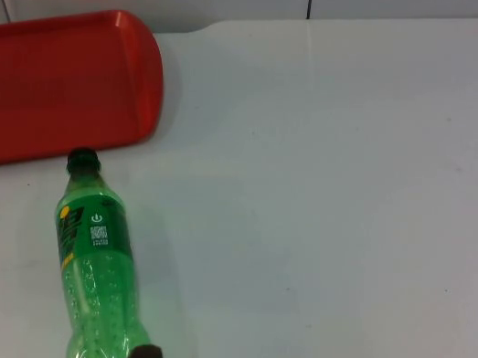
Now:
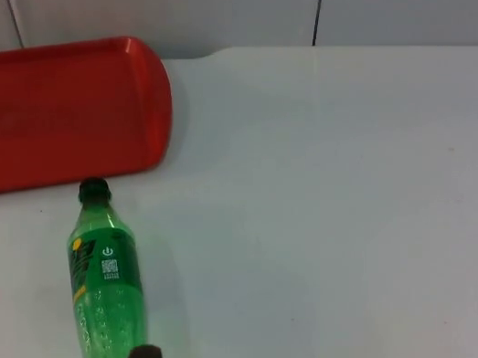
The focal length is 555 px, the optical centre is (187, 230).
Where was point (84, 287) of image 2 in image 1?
[72, 254]
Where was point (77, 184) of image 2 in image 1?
[65, 156]
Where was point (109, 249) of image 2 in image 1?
[98, 216]
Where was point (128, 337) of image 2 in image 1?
[118, 303]
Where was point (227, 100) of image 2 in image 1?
[220, 73]
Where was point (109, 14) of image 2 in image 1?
out of view
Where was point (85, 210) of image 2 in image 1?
[73, 179]
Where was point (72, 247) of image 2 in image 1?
[60, 216]
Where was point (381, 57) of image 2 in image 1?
[377, 30]
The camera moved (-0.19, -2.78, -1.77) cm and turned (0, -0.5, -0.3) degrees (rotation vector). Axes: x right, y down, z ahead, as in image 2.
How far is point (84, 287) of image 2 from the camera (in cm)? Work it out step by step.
In image 1: (72, 254)
Lens distortion: small
Without the rotation = (72, 254) rotated by (0, 0.5, 0.3) degrees = (77, 253)
Shift in y = 253 - 287 = -34 px
Pixels from centre = 253 - 230 = 23 px
Depth = (focal length * move down - pixels from centre * move ahead) / shift = (555 * (-2.78) - 23 * (-1.77)) / (-34) = (-1542.9 - (-40.71)) / (-34) = -1502.19 / (-34) = 44.2 cm
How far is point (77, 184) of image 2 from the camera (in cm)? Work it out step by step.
In image 1: (65, 156)
Lens distortion: small
Without the rotation = (65, 156) rotated by (0, 0.5, 0.3) degrees = (70, 156)
Shift in y = 156 - 184 = -28 px
Pixels from centre = 156 - 230 = -74 px
Depth = (focal length * move down - pixels from centre * move ahead) / shift = (555 * (-2.78) - (-74) * (-1.77)) / (-28) = (-1542.9 - 130.98) / (-28) = -1673.88 / (-28) = 59.8 cm
